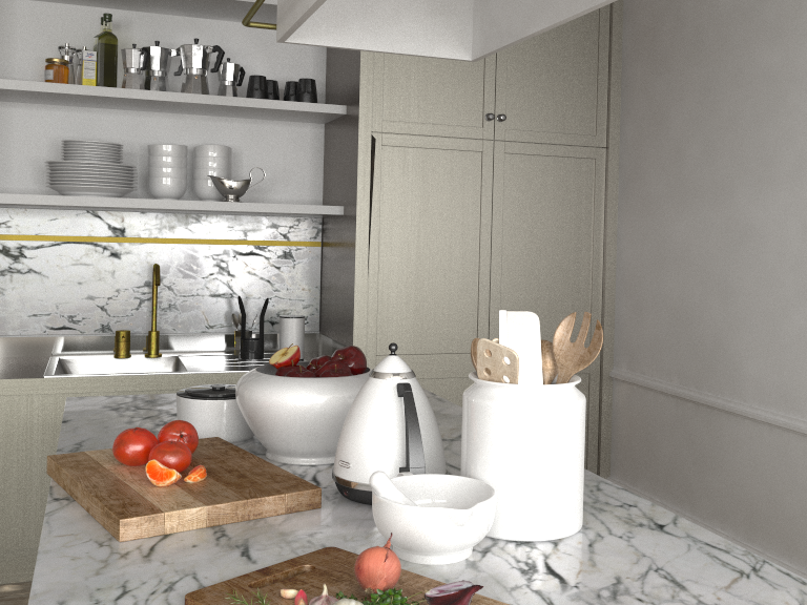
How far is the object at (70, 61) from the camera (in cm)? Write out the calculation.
Opposite edges: (68, 44), (70, 83)
Actual span ≈ 13.9 cm
Span in the image = √((70 − 68)² + (83 − 44)²) = 39 px
Focal length ≈ 930 px
Depth = focal length × actual span ÷ span in the image = 930 × 13.9 ÷ 39 = 331.5 cm
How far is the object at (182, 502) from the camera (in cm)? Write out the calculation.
Opposite edges: (83, 508), (316, 485)
Actual span ≈ 36.1 cm
Span in the image = √((316 − 83)² + (508 − 485)²) = 234 px
Depth = focal length × actual span ÷ span in the image = 930 × 36.1 ÷ 234 = 143.5 cm
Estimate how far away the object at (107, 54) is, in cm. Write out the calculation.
Opposite edges: (106, 13), (106, 86)
Actual span ≈ 26.0 cm
Span in the image = 86 − 13 = 73 px
Depth = focal length × actual span ÷ span in the image = 930 × 26.0 ÷ 73 = 331.2 cm
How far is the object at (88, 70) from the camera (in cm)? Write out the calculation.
Opposite edges: (89, 49), (89, 85)
Actual span ≈ 12.7 cm
Span in the image = 85 − 49 = 36 px
Depth = focal length × actual span ÷ span in the image = 930 × 12.7 ÷ 36 = 328.1 cm
